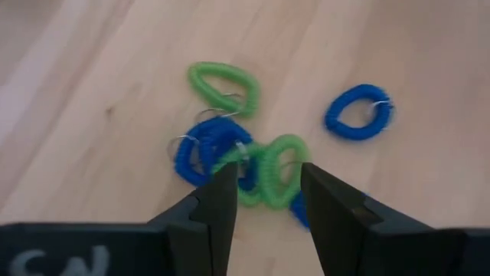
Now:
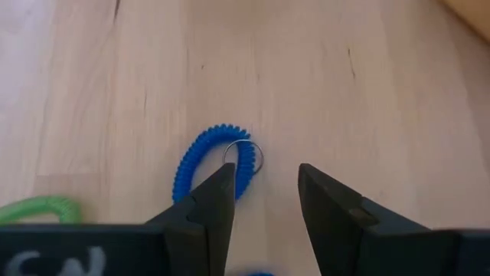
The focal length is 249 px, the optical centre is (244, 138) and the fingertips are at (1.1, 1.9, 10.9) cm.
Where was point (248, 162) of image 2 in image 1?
[382, 122]
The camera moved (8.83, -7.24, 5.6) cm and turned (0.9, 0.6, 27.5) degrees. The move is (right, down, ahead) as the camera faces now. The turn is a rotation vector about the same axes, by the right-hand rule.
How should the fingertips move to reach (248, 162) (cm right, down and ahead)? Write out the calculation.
Match in image 1: (382, 122)
Lens distortion: small
Without the rotation = (382, 122) rotated by (-0.9, -0.6, -27.5) degrees = (356, 65)
Shift in x = 356 - 248 = 108 px
Pixels from centre = 356 - 244 = 112 px
Depth = (focal length · move right - pixels from centre · move ahead) / shift = (249 · 8.83 - 112 · 5.6) / 108 = (2198.67 - 627.2) / 108 = 1571.47 / 108 = 14.6 cm
Right of the camera = (x - centre x) · depth / focal length = (248 - 244) · 14.6 / 249 = 0.2 cm
Down from the camera = (y - centre y) · depth / focal length = (162 - 138) · 14.6 / 249 = 1.4 cm
Offset = (right, down, depth) - fingertips = (0.2, 1.4, 14.6) - (1.1, 1.9, 10.9) = (-0.9, -0.5, 3.7) cm
If I closed now, would that point be between the fingertips? no
